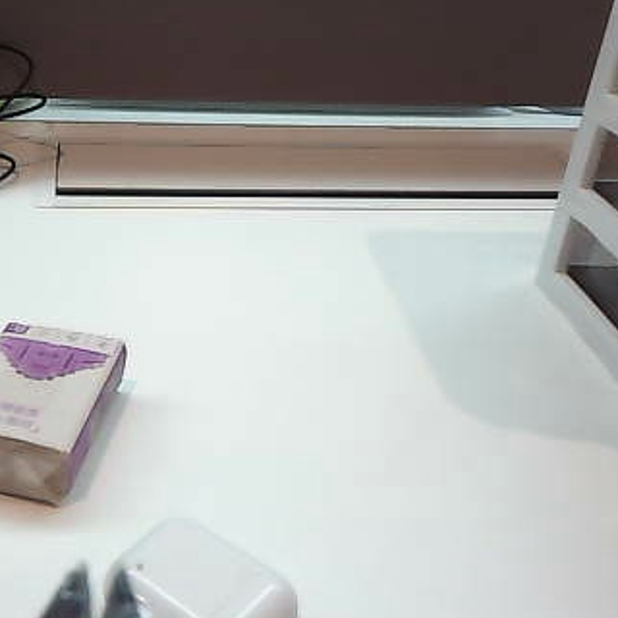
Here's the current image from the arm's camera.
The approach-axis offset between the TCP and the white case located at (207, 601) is 0.118 m.
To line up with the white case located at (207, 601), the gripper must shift right.
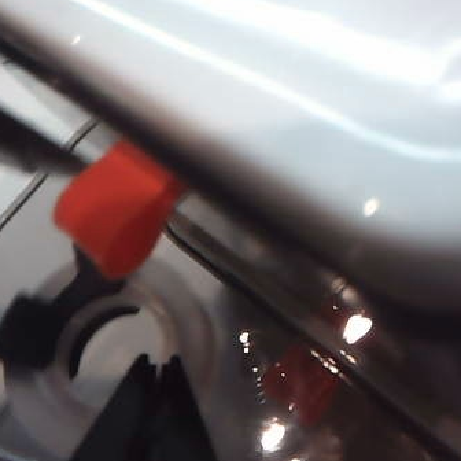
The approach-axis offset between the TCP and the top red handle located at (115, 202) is 0.017 m.
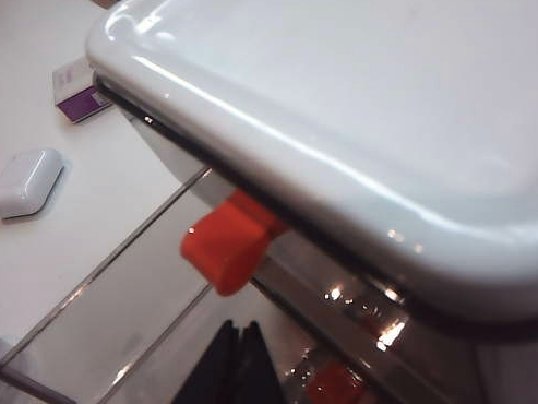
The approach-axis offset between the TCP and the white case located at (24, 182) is 0.214 m.
